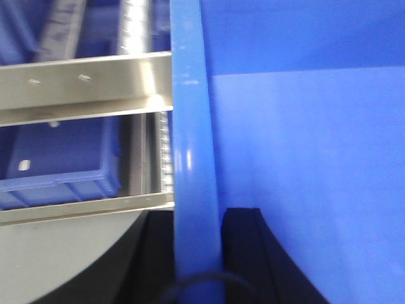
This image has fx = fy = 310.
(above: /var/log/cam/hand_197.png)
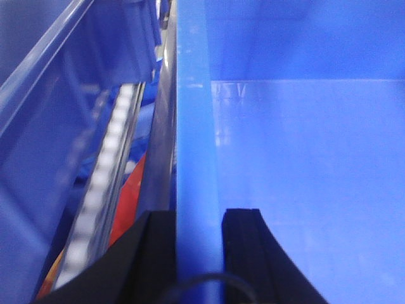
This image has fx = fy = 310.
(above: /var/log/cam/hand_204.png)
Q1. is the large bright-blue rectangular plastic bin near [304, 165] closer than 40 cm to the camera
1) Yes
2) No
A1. 1

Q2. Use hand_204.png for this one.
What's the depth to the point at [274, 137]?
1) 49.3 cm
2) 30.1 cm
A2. 2

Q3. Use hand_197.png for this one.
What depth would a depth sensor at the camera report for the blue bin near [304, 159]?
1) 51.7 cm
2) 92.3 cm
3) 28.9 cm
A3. 3

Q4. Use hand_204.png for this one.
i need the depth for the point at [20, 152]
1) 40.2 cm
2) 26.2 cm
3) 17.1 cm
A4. 2

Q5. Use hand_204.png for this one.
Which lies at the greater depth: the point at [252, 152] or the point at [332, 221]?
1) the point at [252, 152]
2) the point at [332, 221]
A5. 1

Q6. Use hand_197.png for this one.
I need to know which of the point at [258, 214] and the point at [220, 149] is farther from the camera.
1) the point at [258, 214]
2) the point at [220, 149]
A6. 2

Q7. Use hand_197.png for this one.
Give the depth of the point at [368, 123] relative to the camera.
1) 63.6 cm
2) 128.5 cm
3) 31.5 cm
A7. 3

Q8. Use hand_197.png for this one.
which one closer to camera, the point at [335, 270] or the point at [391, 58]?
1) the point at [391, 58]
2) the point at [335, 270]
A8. 2

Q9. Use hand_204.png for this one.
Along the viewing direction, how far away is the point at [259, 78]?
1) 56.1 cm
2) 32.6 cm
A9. 2

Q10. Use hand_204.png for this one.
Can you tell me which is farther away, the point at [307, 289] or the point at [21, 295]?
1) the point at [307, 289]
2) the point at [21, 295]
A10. 2

